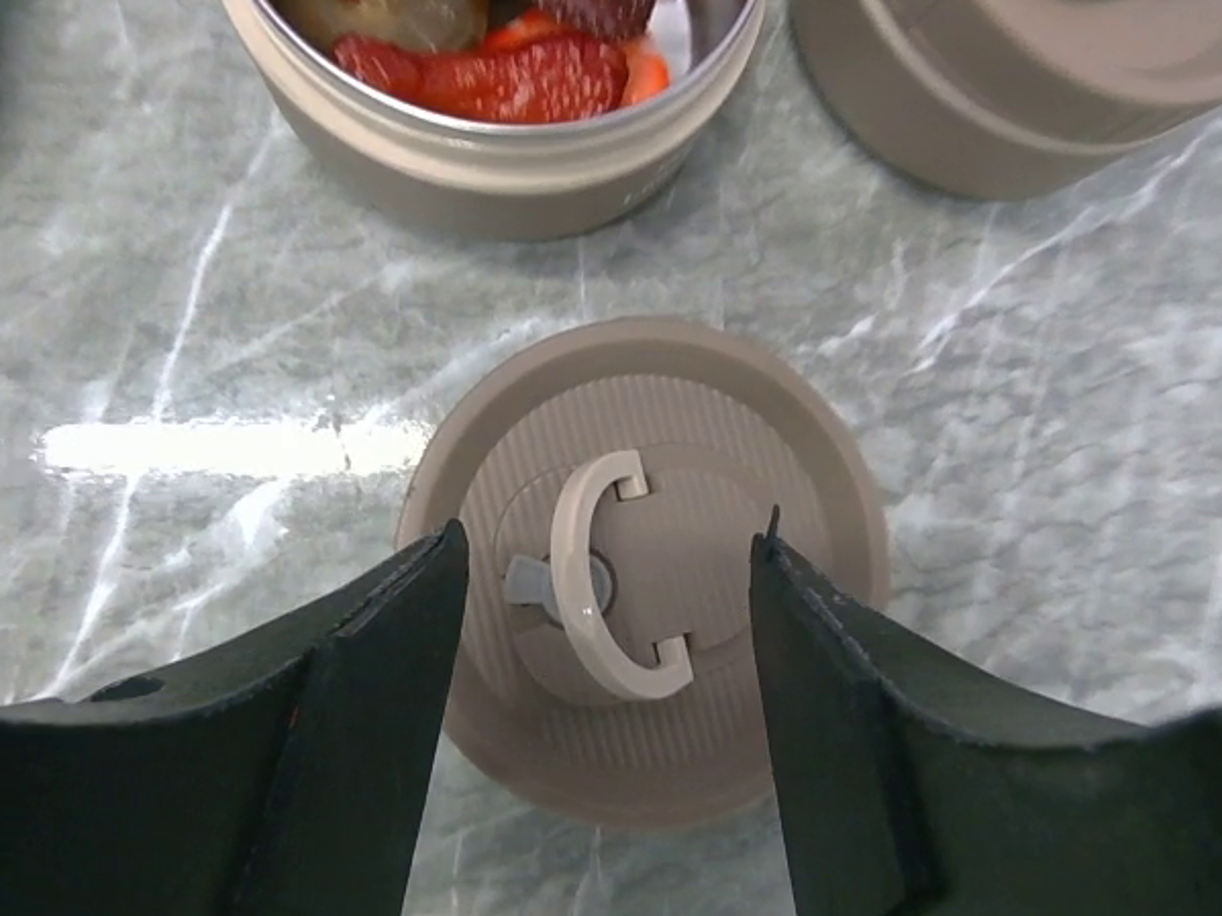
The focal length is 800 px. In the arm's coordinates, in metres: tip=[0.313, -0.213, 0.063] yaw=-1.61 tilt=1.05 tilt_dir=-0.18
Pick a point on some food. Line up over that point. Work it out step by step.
Food: at (398, 21)
Going straight down, the gripper lands at: (593, 550)
Gap right in the image ≈ -0.045 m
Gap up in the image ≈ 0.113 m
Image right, in the arm's axes = (cos(yaw), sin(yaw)) = (cos(-1.61), sin(-1.61)) = (-0.039, -0.999)
Image up, in the arm's axes = (-sin(yaw), cos(yaw)) = (0.999, -0.039)
Move = gap right * image right + gap up * image up = -0.045 * (-0.039, -0.999) + 0.113 * (0.999, -0.039) = (0.115, 0.041) m
Target = tip + move = (0.313, -0.213) + (0.115, 0.041) = (0.428, -0.172) m
Distance to move = sqrt(0.115^2 + 0.041^2) = 0.122 m
Lined up to begin with (within 0.02 m)? 0.122 >= 0.02, so no
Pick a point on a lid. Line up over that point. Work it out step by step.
Lid: at (615, 464)
Going straight down, the gripper lands at: (593, 550)
Gap right in the image ≈ 0.006 m
Gap up in the image ≈ 0.019 m
Image right, in the arm's axes = (cos(yaw), sin(yaw)) = (cos(-1.61), sin(-1.61)) = (-0.039, -0.999)
Image up, in the arm's axes = (-sin(yaw), cos(yaw)) = (0.999, -0.039)
Move = gap right * image right + gap up * image up = 0.006 * (-0.039, -0.999) + 0.019 * (0.999, -0.039) = (0.019, -0.007) m
Target = tip + move = (0.313, -0.213) + (0.019, -0.007) = (0.332, -0.220) m
Distance to move = sqrt(0.019^2 + (-0.007)^2) = 0.02025 m
Lined up to begin with (within 0.02 m)? 0.02025 >= 0.02, so no
